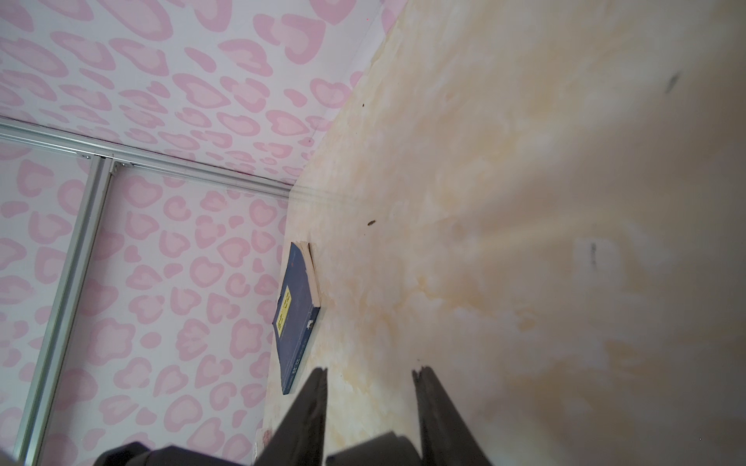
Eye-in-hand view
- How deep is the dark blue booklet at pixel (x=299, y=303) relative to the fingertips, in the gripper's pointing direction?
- 23.4 cm
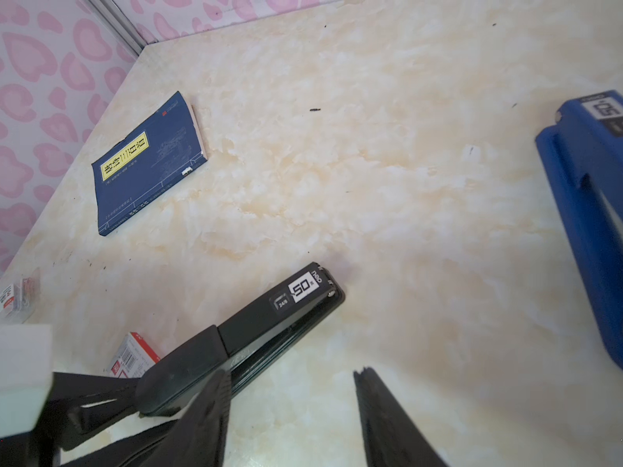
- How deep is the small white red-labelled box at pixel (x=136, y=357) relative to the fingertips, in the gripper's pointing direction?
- 11.7 cm
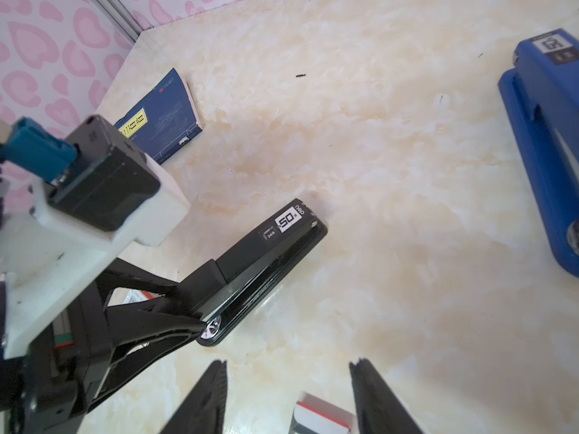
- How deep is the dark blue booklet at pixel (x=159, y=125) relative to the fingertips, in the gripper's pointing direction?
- 35.3 cm
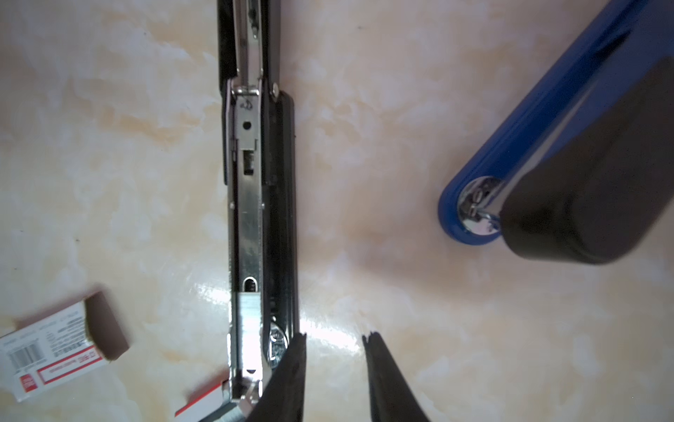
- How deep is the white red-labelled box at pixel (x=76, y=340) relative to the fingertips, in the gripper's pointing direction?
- 3.3 cm
